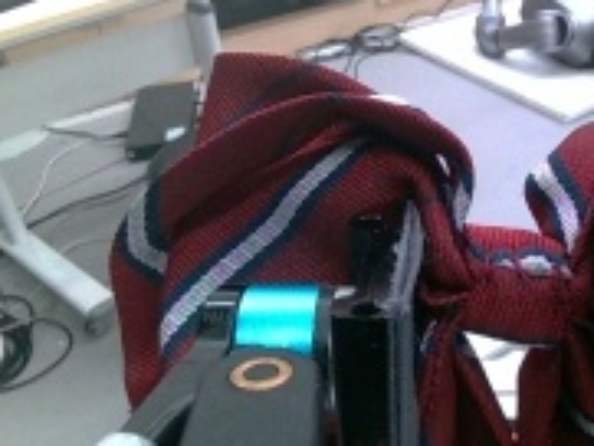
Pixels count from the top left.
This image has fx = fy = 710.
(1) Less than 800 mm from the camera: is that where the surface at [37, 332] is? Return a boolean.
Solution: false
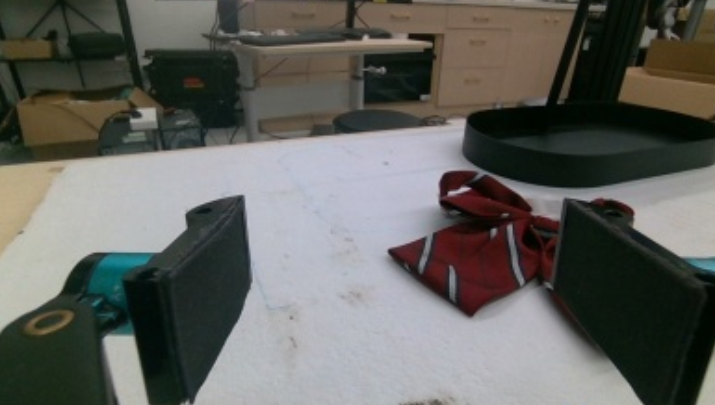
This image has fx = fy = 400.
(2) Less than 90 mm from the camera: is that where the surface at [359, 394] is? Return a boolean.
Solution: false
